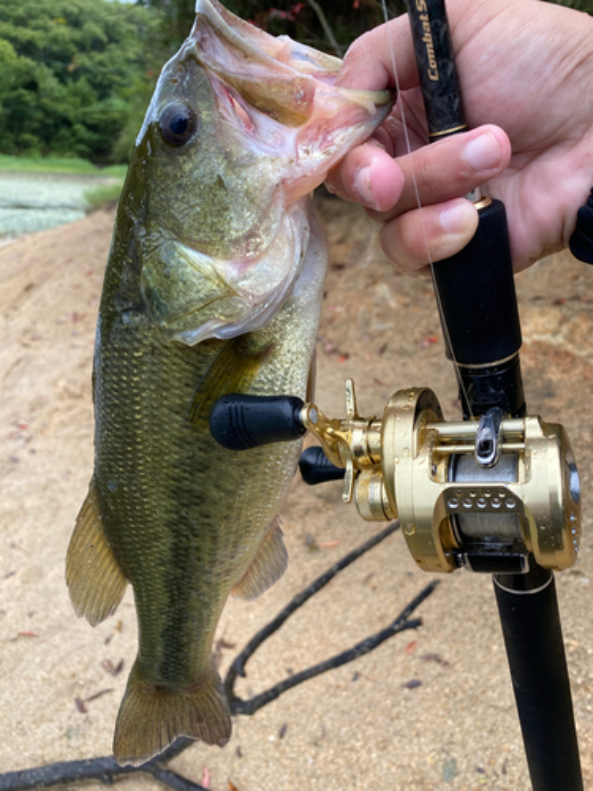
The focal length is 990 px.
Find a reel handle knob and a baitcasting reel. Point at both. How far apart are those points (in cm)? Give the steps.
Reel handle knob: pixel (255, 420), depth ~ 29.6 cm
Baitcasting reel: pixel (435, 475), depth ~ 26.2 cm
Gap in the image plane ~ 5.1 cm
Depth gap = 29.6 - 26.2 = 3.4 cm
Straight-line distance = sqrt(gap in the image plane**2 + depth gap**2) = sqrt(5.1**2 + 3.4**2) = 6.1 cm
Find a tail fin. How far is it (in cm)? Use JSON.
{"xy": [169, 717], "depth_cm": 42.1}
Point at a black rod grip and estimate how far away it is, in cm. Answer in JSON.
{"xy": [481, 295], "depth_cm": 29.7}
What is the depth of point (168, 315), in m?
0.341
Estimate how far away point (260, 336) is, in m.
0.350
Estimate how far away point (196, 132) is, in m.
0.332
